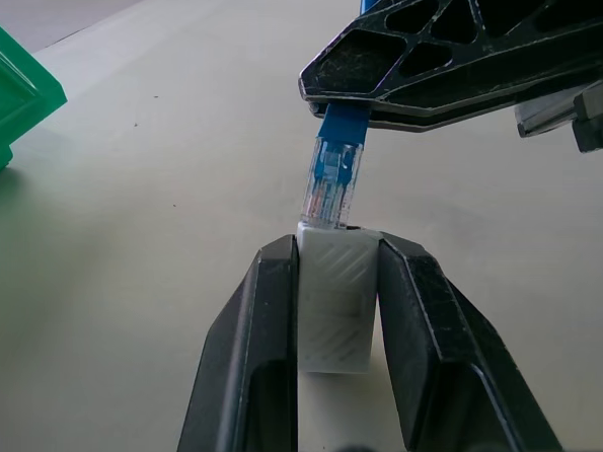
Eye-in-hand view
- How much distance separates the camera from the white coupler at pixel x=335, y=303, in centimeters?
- I'd estimate 9.4cm.
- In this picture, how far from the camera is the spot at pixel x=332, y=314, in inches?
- About 3.7in.
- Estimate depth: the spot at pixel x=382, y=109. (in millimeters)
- The depth is 87mm.
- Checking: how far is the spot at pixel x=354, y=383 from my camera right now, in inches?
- It's roughly 3.9in from the lens.
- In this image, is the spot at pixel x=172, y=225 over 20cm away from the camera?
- no
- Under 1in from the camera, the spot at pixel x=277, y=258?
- no
